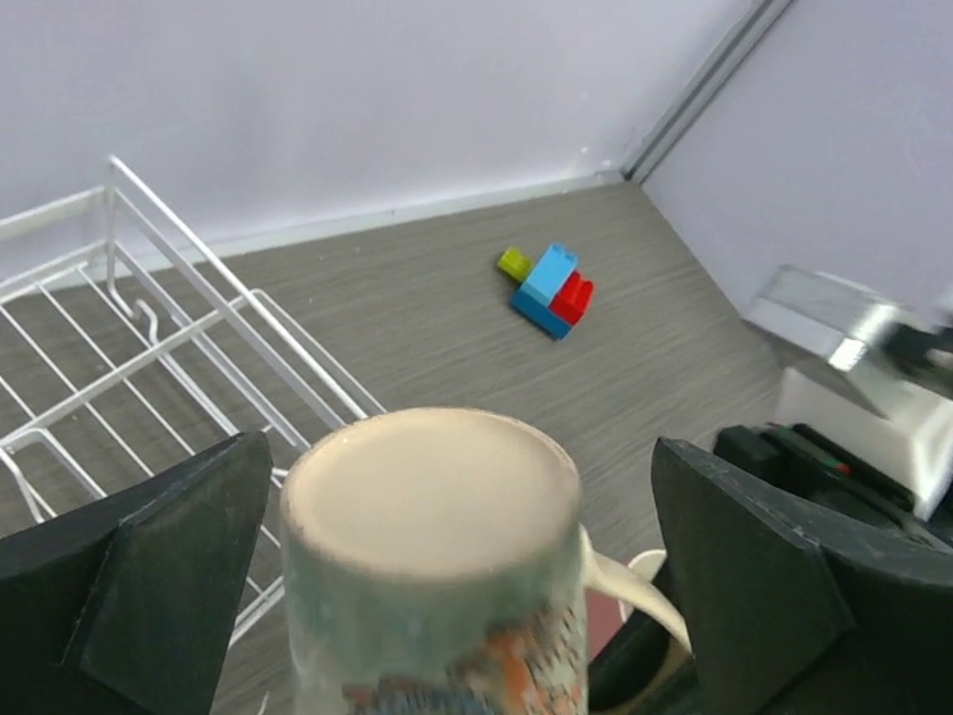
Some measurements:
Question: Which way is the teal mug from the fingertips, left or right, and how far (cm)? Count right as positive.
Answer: -0.2

